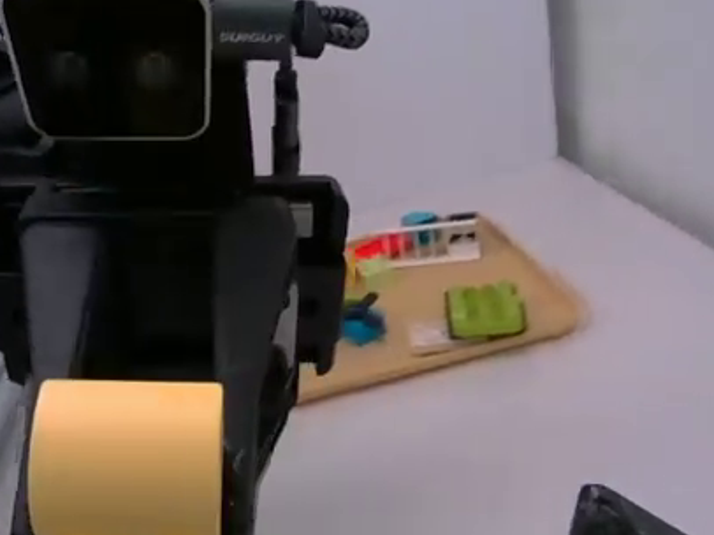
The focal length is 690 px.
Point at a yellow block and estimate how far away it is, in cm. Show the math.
Pixel: (125, 477)
Endpoints: (29, 505), (220, 505)
Apparent size = 220 − 29 = 191 px
Actual size ≈ 3.2 cm
Distance = focal length × actual size ÷ apparent size = 690 × 3.2 ÷ 191 = 11.6 cm
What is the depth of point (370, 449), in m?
0.502
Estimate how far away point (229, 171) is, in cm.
18.2
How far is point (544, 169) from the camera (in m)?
0.880
